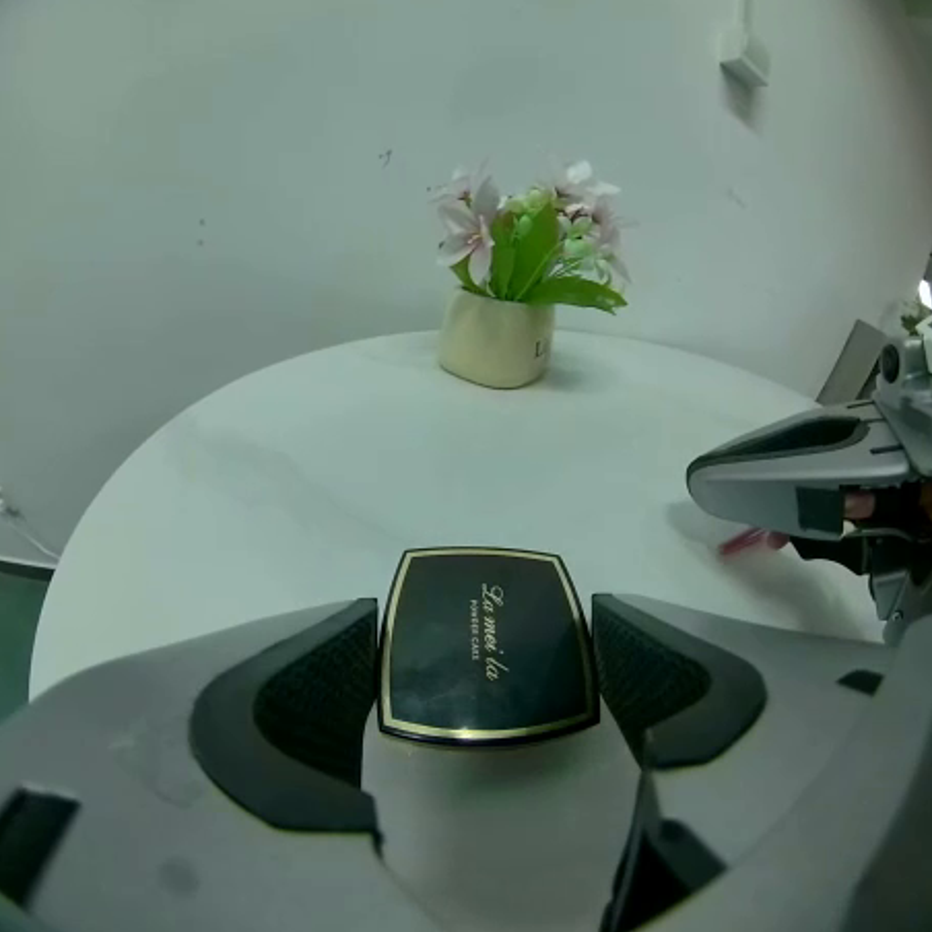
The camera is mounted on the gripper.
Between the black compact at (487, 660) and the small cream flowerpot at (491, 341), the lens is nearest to the black compact.
